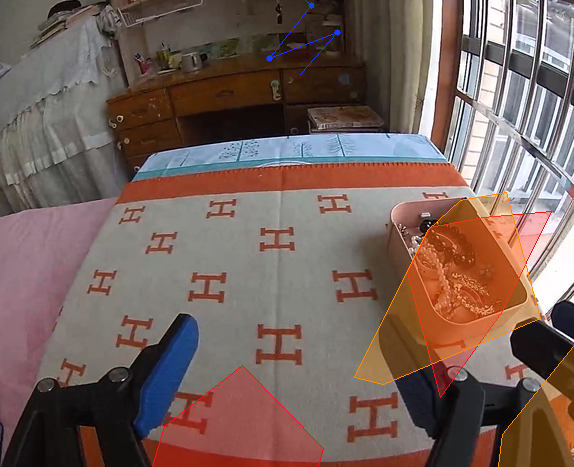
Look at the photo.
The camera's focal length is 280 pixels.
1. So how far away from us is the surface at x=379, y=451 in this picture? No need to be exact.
About 179 millimeters.
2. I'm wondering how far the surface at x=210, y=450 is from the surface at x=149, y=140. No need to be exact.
About 1316 millimeters.
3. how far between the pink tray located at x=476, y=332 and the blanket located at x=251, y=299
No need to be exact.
About 248 millimeters.
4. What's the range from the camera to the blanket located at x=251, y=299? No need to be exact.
About 306 millimeters.
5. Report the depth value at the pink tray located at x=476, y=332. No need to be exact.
About 232 millimeters.
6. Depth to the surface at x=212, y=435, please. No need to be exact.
About 200 millimeters.
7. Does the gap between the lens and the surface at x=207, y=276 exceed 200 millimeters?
Yes.
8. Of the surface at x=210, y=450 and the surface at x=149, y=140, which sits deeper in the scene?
The surface at x=149, y=140.
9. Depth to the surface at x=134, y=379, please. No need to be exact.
About 67 millimeters.
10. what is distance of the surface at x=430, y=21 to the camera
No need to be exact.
About 487 millimeters.
